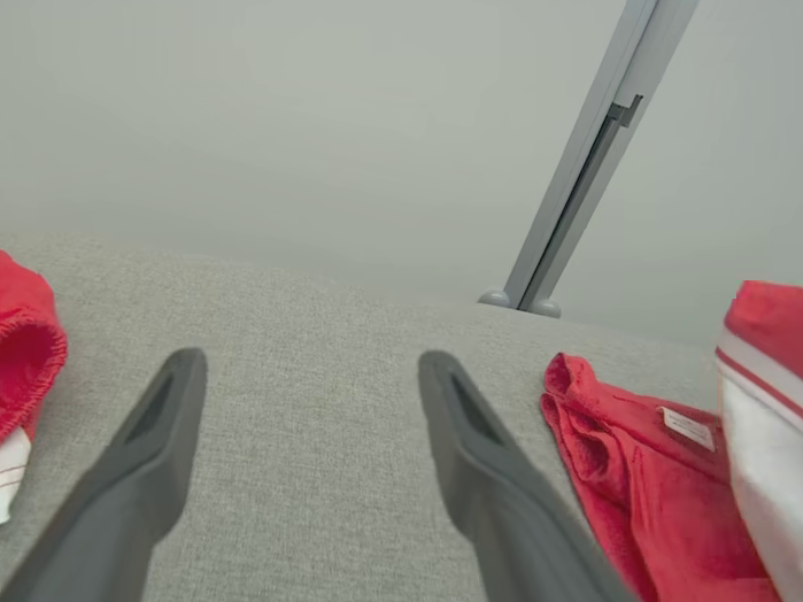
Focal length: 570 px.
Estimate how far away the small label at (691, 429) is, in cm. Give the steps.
Actual size ≈ 3.0 cm
Edges: (662, 413), (713, 441)
Apparent size = sqrt((713 - 662)^2 + (441 - 413)^2) = 58 px
Distance = focal length * actual size / apparent size = 570 * 3.0 / 58 = 29.5 cm
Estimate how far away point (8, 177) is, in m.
0.686
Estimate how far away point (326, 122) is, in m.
0.631
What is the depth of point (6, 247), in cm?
36.2
